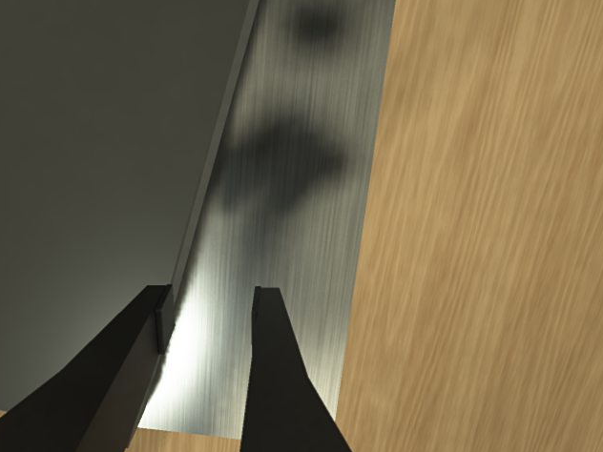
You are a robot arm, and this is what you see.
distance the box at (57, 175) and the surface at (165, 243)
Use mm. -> 45 millimeters.
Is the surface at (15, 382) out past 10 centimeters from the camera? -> Yes.
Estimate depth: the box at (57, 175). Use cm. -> 18.8 centimeters.
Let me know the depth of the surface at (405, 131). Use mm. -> 207 millimeters.
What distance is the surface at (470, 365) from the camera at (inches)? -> 9.5 inches.
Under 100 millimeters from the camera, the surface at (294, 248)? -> No.
